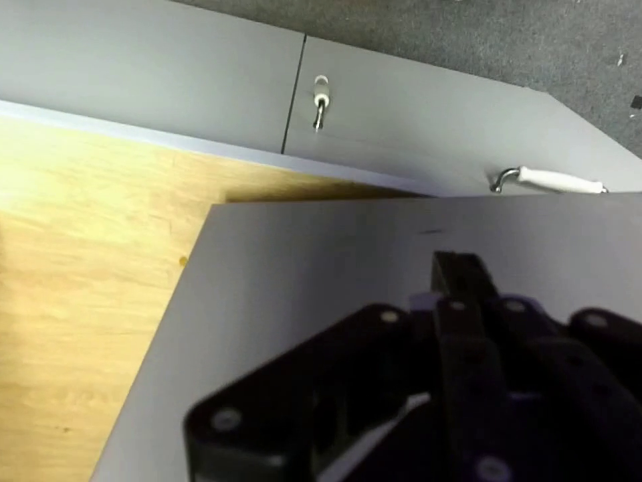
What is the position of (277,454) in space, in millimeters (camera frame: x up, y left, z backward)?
(-38, 8, -89)

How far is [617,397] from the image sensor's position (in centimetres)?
8.2

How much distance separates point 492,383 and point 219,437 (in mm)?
49

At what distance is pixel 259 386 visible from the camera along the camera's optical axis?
98 mm

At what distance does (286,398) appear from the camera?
0.309ft

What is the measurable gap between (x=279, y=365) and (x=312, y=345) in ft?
0.033

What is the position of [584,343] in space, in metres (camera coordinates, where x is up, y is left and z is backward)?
(-0.022, -0.057, -0.102)

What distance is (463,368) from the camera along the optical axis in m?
0.093

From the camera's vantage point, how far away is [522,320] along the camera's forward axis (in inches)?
4.65

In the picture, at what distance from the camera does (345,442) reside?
4.37 inches

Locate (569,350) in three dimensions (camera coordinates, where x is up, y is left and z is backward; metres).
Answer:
(-0.022, -0.051, -0.097)

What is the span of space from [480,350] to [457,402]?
0.065 ft

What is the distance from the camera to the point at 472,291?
138 mm

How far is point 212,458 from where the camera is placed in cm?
8.2

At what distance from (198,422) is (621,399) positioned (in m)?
0.074

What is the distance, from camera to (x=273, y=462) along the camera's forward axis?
0.088 m
